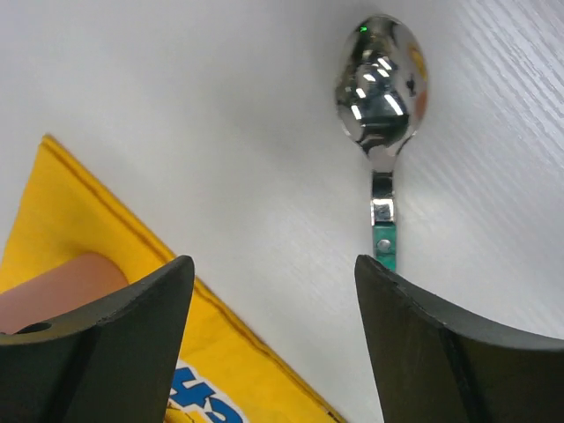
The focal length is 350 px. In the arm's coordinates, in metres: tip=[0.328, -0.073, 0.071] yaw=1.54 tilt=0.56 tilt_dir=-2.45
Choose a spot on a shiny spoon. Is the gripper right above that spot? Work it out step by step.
Shiny spoon: pixel (381, 92)
Where the gripper would land: (317, 203)
Gap right in the image ≈ 0.031 m
Gap up in the image ≈ 0.066 m
Image right, in the arm's axes = (cos(yaw), sin(yaw)) = (cos(1.54), sin(1.54)) = (0.031, 1.000)
Image up, in the arm's axes = (-sin(yaw), cos(yaw)) = (-1.000, 0.031)
Move = gap right * image right + gap up * image up = 0.031 * (0.031, 1.000) + 0.066 * (-1.000, 0.031) = (-0.065, 0.033) m
Goal = tip + move = (0.328, -0.073) + (-0.065, 0.033) = (0.263, -0.040) m
Distance to move = sqrt((-0.065)^2 + 0.033^2) = 0.073 m
Lined up (within 0.02 m)? 0.073 >= 0.02, so no
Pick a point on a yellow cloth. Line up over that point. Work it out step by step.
Yellow cloth: pixel (69, 216)
Where the gripper would land: (317, 203)
Gap right in the image ≈ -0.213 m
Gap up in the image ≈ -0.049 m
Image right, in the arm's axes = (cos(yaw), sin(yaw)) = (cos(1.54), sin(1.54)) = (0.031, 1.000)
Image up, in the arm's axes = (-sin(yaw), cos(yaw)) = (-1.000, 0.031)
Move = gap right * image right + gap up * image up = -0.213 * (0.031, 1.000) + (-0.049) * (-1.000, 0.031) = (0.042, -0.215) m
Goal = tip + move = (0.328, -0.073) + (0.042, -0.215) = (0.370, -0.288) m
Distance to move = sqrt(0.042^2 + (-0.215)^2) = 0.219 m
Already lined up (within 0.02 m)? 0.219 >= 0.02, so no
